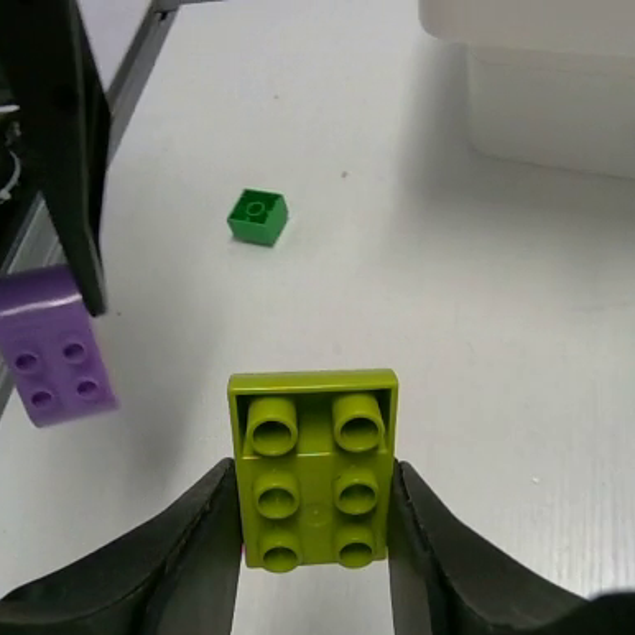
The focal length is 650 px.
* **the yellow-green lego located at [315, 435] width estimate:** 0.031 meters.
* **the purple lego located at [37, 311] width estimate:** 0.031 meters.
* **the yellow-green lego located at [315, 435] camera depth:** 0.127 meters.
* **depth reading for the purple lego located at [37, 311]:** 0.220 meters.
* **the yellow-green lego located at [315, 435] / the purple lego located at [37, 311] distance:** 0.141 meters.
